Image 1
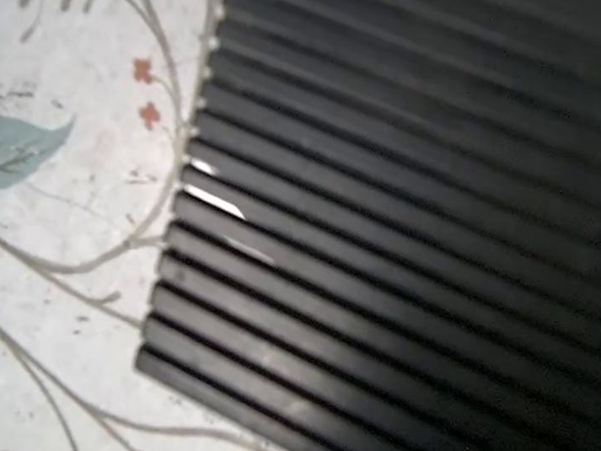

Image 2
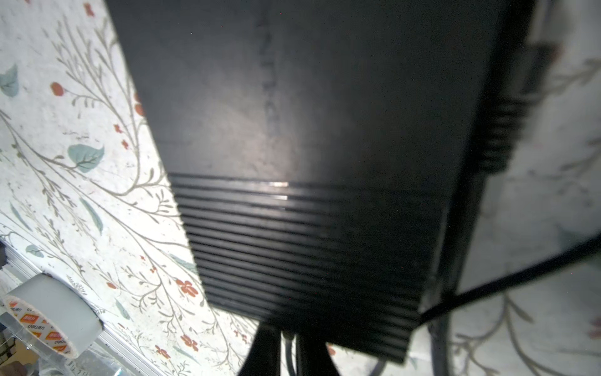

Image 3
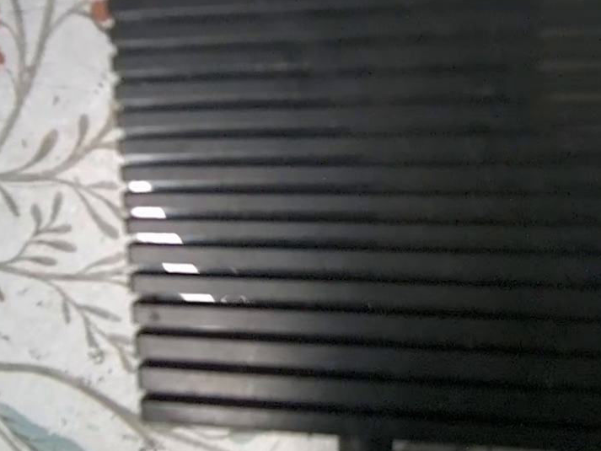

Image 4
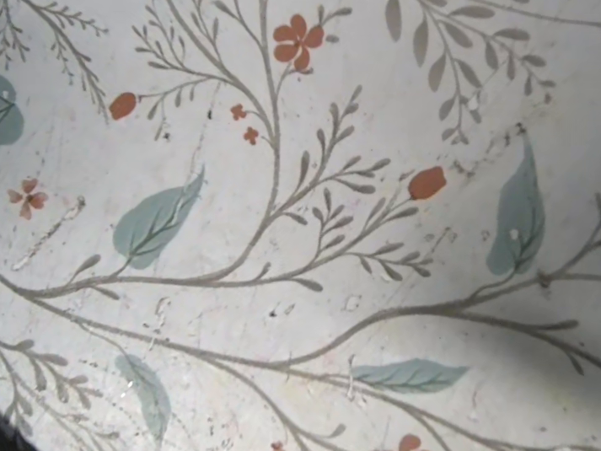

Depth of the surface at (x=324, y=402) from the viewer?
151 mm
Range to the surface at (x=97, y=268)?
166 mm
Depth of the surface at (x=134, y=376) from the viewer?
165 mm
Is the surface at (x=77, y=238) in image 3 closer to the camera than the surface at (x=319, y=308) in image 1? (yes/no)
No
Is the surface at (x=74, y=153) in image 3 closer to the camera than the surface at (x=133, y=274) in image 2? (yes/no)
Yes
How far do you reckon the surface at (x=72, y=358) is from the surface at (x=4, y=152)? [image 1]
38 mm
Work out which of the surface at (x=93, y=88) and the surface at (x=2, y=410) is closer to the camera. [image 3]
The surface at (x=93, y=88)
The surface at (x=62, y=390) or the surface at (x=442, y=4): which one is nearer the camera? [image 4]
The surface at (x=442, y=4)
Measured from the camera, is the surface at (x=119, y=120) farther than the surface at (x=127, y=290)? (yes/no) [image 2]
No
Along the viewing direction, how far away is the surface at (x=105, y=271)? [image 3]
106 mm
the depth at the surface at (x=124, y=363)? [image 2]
276 mm
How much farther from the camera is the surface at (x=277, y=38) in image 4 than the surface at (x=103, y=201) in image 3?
45 mm
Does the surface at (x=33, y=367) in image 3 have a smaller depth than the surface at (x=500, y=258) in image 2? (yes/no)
No
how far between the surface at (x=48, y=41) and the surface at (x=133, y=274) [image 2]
134 mm
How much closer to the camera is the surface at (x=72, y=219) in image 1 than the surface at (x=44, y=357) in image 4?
66 mm
